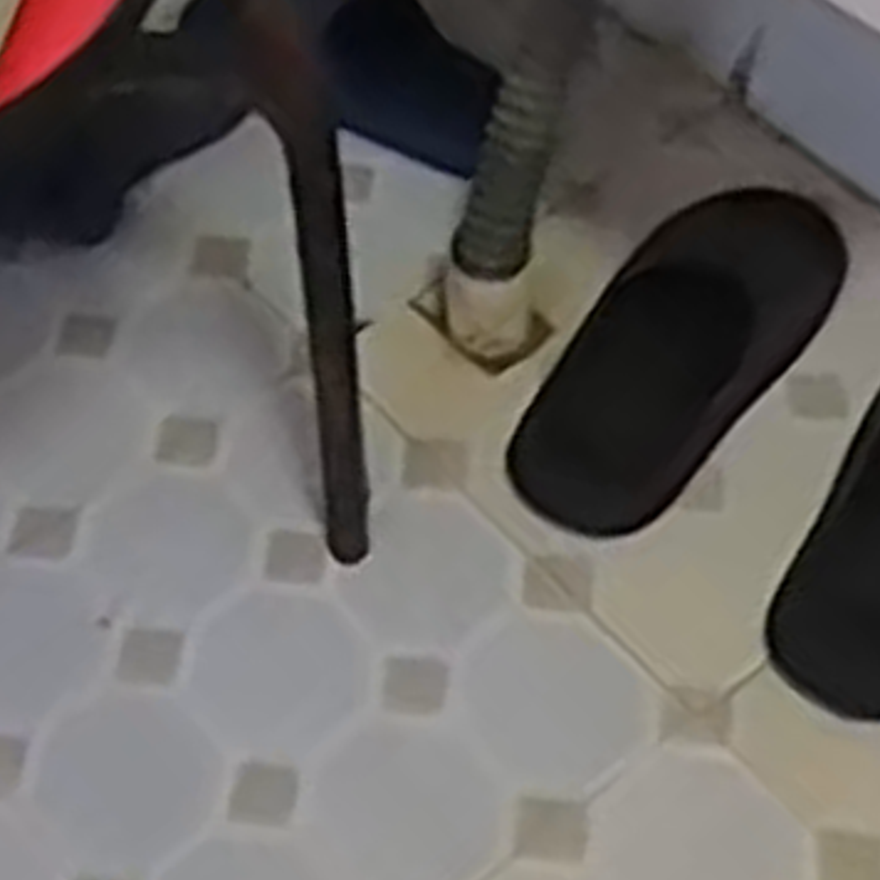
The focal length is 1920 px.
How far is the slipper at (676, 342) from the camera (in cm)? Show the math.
Edges: (807, 198), (536, 514)
True span across the view ≈ 23.0 cm
Span in the image = √((807 - 536)² + (514 - 198)²) = 416 px
Depth = focal length · true span / span in the image = 1920 · 23.0 / 416 = 106.2 cm
